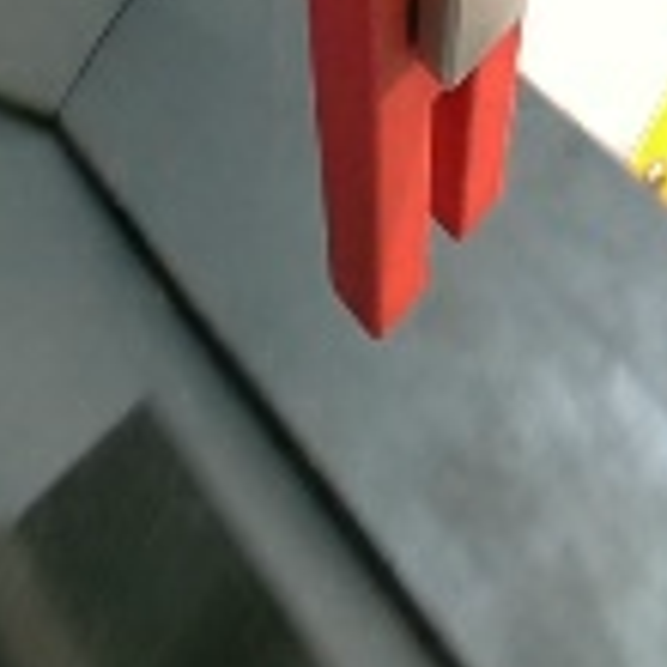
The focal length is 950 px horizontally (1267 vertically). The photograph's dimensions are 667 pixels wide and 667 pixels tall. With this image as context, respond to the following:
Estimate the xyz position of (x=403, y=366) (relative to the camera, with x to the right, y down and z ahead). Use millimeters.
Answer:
(28, 9, 388)

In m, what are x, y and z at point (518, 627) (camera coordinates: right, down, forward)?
(0.064, 0.075, 0.338)

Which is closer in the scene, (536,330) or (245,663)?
(245,663)

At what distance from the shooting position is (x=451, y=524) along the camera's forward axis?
0.356 meters

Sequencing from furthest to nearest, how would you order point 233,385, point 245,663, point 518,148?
point 518,148
point 233,385
point 245,663

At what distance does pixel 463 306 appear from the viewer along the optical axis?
0.404m

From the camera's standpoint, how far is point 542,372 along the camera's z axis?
0.390 metres

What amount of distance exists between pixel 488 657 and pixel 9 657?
231mm

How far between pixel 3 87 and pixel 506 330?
0.783 ft

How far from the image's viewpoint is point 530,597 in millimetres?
343

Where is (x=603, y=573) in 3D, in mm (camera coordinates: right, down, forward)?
(97, 64, 349)

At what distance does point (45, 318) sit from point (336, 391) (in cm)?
11.4

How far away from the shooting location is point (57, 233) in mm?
386

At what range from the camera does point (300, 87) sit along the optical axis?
0.466m

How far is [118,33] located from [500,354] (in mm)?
236

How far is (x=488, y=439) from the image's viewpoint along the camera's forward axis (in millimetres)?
373

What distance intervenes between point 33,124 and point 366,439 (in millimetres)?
205

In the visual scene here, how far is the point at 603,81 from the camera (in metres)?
0.581

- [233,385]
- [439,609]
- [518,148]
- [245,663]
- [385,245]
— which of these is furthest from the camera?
[518,148]

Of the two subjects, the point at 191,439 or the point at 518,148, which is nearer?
the point at 191,439

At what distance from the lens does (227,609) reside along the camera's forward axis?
224 mm

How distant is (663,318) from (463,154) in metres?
0.270

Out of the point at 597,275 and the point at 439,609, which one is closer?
the point at 439,609
